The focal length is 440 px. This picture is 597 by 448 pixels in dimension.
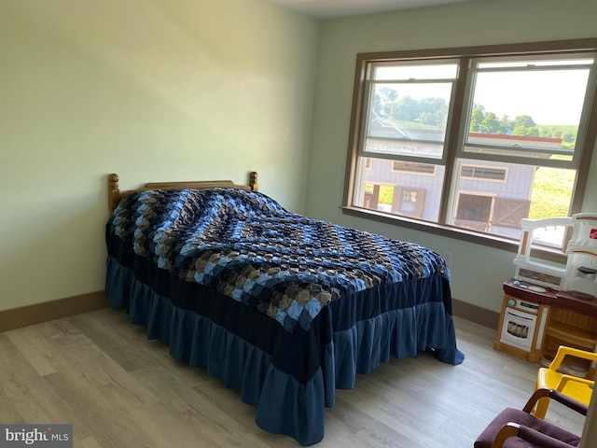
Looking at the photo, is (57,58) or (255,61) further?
(255,61)

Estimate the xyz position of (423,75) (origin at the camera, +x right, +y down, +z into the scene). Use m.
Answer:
(1.11, -1.32, 3.86)

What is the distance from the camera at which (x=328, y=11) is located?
404 cm

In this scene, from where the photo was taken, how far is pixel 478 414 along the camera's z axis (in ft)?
7.54

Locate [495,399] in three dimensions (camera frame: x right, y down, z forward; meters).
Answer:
(1.11, 0.99, 2.45)

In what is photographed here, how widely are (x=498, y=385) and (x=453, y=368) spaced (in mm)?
271

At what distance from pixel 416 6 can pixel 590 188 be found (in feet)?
6.54

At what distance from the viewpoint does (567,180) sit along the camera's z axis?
3.12 meters

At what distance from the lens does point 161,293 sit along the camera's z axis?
2.72 meters

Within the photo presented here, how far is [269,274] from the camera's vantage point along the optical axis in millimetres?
2203

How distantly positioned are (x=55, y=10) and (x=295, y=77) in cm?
218

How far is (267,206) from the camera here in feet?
12.2

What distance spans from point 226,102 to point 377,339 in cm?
240

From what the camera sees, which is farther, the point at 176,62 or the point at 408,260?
the point at 176,62

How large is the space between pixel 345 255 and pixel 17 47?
2300 mm

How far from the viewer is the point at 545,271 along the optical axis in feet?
9.78

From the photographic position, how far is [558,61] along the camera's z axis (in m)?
3.13

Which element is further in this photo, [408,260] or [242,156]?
[242,156]

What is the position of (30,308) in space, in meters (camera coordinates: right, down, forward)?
(-1.76, 0.55, 2.86)

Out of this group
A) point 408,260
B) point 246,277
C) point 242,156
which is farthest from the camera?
point 242,156

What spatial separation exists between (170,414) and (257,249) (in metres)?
0.98

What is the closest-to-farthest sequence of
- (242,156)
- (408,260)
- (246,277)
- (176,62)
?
(246,277)
(408,260)
(176,62)
(242,156)

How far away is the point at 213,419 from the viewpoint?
2.09m
